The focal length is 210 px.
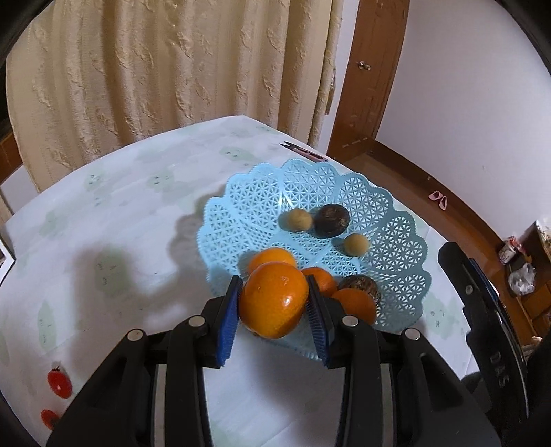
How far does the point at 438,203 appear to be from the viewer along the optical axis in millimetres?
1757

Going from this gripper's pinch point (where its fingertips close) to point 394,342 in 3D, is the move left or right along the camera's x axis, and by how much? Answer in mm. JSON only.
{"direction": "right", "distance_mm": 49}

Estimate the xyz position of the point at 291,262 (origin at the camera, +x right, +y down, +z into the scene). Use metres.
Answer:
(0.015, 0.030, 0.174)

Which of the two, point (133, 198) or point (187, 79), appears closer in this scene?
point (133, 198)

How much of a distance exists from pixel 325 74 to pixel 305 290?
0.95 m

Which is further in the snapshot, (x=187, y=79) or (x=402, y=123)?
(x=402, y=123)

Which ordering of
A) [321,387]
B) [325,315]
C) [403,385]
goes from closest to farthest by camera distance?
[403,385], [325,315], [321,387]

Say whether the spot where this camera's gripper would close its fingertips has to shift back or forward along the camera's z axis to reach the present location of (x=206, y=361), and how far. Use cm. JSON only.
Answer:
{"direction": "back", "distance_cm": 6.9}

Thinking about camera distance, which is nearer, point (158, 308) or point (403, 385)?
point (403, 385)

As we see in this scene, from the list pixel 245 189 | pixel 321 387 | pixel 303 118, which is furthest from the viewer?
pixel 303 118

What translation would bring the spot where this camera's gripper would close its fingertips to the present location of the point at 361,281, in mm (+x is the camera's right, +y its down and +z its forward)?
(79, 14, 44)

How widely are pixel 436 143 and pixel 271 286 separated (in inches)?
93.87

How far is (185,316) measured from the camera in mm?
163

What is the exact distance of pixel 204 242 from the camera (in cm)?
15.5

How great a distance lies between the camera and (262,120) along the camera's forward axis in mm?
776

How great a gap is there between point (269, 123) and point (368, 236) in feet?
2.34

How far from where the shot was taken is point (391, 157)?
2037 mm

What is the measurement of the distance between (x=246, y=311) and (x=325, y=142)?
4.983 feet

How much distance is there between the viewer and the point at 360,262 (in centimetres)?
21.7

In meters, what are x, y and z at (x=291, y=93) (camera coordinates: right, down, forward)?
(0.074, -0.548, 0.744)

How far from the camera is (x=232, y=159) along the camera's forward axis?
335 millimetres

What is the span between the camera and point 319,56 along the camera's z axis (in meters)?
0.65

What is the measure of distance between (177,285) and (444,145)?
7.919ft

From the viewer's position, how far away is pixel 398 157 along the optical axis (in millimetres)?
1967

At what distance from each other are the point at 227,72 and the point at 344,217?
662 millimetres

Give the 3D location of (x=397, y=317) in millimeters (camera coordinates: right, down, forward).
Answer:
(98, 72, 136)

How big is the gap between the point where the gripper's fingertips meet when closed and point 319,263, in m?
0.09
